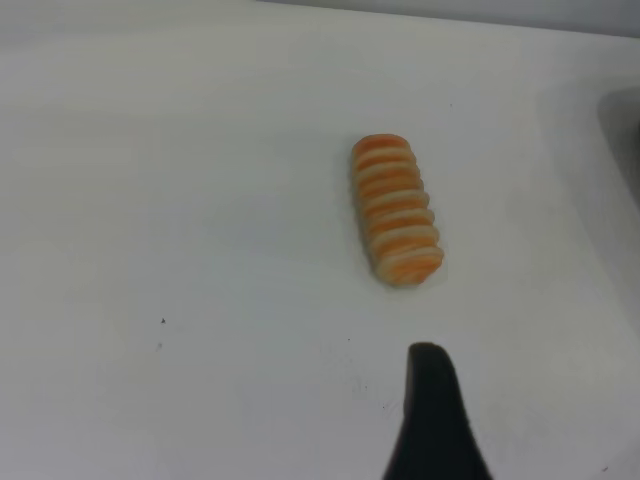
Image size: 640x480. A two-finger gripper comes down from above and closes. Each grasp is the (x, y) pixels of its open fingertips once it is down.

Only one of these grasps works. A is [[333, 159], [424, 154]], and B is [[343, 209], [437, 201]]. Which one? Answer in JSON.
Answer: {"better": "B", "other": "off_balance"}

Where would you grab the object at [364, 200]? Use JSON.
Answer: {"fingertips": [[348, 216], [435, 207]]}

